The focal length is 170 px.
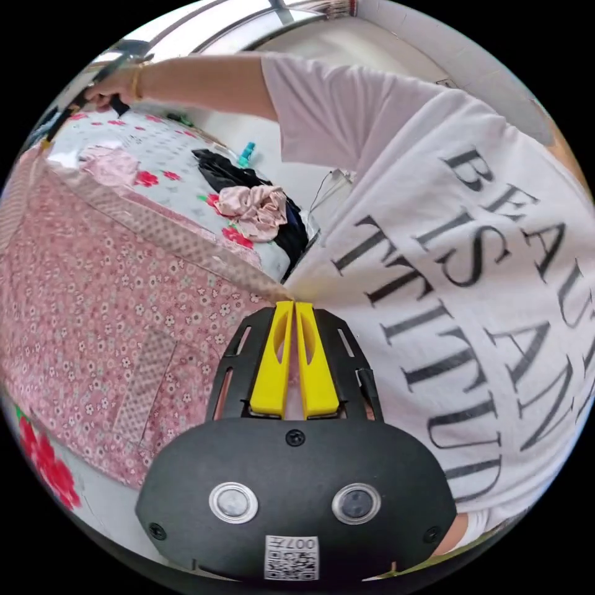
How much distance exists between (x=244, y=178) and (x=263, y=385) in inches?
41.13

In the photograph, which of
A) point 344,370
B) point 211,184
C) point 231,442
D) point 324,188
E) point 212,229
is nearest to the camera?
point 231,442

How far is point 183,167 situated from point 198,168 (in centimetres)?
9.4

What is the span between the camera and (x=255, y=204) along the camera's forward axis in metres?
0.743

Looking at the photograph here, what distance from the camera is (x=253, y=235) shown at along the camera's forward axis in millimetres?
637

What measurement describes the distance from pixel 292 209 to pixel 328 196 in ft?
1.822

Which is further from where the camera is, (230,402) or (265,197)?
(265,197)

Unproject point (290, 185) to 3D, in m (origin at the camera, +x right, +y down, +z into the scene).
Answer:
(-0.080, -1.057, 1.371)

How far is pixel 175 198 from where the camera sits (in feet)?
1.369

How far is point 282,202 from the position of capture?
827mm

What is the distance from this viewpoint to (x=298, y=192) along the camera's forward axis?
138.7 cm

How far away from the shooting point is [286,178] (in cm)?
135.3

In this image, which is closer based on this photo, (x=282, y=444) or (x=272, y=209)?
(x=282, y=444)

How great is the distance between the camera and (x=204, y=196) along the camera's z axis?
555 millimetres

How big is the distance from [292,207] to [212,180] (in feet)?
1.573

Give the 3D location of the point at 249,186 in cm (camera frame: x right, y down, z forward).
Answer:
(-27.4, -63.1, 80.6)

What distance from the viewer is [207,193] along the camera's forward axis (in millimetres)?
581

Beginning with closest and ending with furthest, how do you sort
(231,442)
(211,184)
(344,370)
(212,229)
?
(231,442) < (344,370) < (212,229) < (211,184)

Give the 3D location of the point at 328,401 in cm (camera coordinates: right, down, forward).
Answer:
(1.1, 4.0, 6.3)

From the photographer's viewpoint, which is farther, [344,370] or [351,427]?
[344,370]

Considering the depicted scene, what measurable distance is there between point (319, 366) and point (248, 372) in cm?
3.2

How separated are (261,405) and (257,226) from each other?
2.505ft

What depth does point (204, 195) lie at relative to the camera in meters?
0.555
